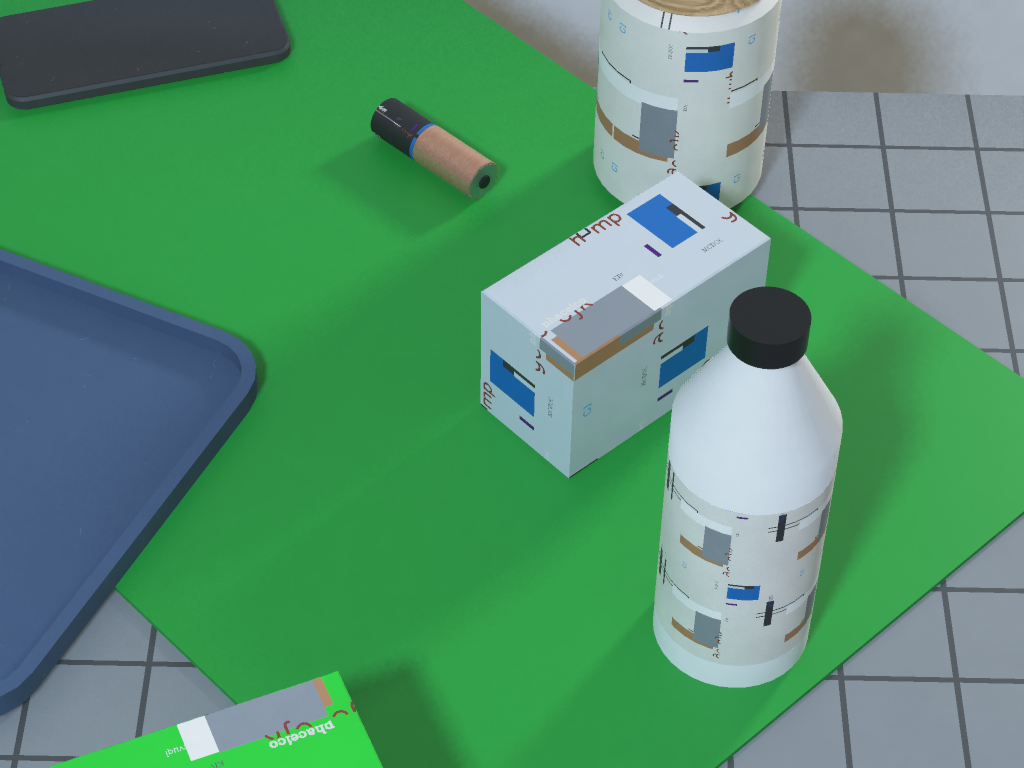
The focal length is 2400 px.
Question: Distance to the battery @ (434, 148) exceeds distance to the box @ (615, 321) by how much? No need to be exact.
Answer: 16cm

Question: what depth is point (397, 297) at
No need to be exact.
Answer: 114cm

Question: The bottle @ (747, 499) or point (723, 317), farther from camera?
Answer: Point (723, 317)

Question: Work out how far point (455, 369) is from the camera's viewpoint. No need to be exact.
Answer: 111cm

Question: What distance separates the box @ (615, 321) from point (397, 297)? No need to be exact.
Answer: 15cm

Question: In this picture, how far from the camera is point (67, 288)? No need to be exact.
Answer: 113cm

